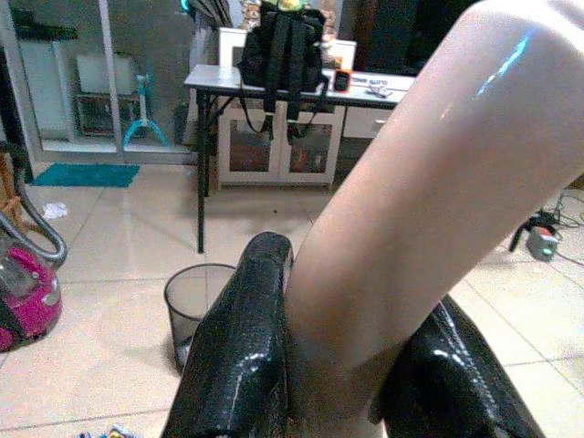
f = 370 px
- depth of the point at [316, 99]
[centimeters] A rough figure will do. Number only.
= 123
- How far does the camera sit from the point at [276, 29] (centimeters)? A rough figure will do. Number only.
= 107
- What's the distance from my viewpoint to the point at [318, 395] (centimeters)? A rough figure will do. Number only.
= 6
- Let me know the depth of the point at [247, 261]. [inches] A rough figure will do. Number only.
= 3
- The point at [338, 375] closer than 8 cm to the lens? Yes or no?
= Yes
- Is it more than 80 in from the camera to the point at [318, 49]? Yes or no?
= No
